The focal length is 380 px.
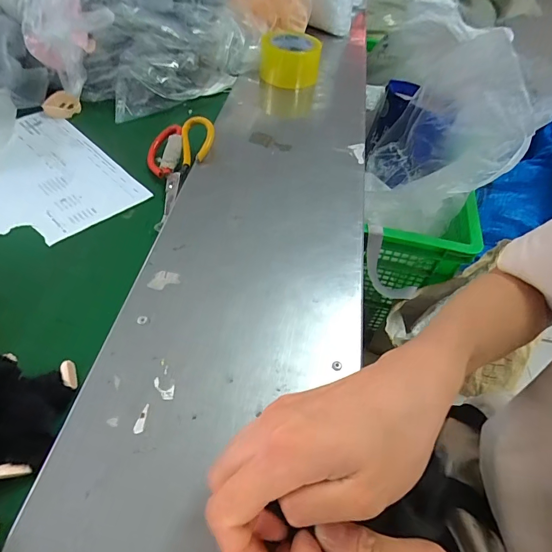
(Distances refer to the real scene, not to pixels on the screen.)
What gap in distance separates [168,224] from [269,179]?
15.0 cm

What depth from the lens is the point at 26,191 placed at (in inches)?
19.68

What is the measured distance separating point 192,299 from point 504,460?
0.326 meters

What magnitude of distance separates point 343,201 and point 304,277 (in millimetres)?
143

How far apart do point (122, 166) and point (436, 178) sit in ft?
1.824

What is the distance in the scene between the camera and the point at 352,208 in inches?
19.29

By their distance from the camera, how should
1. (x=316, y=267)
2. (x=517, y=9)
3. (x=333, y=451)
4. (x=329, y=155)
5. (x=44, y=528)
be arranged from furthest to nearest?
1. (x=517, y=9)
2. (x=329, y=155)
3. (x=316, y=267)
4. (x=44, y=528)
5. (x=333, y=451)

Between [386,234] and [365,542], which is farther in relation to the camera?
[386,234]

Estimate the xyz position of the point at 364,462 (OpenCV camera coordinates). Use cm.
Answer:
(4.2, 8.8, 17.7)

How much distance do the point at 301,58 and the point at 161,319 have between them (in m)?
0.528

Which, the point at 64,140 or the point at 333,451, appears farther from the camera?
the point at 64,140

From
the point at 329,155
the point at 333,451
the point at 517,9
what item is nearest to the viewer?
the point at 333,451

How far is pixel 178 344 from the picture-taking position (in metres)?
0.353

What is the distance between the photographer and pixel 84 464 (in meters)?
0.284

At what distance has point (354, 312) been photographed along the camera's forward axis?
15.10 inches

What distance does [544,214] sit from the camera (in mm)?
1215

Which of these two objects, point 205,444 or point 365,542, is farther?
point 205,444

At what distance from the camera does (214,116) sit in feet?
2.321

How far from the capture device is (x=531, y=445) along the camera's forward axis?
0.321m

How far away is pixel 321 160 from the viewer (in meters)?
0.552

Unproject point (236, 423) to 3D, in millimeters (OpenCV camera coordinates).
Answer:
(-33, 123, 313)

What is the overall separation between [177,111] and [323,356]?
1.707 feet

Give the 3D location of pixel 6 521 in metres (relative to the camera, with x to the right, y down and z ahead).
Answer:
(-0.200, 0.182, 0.280)
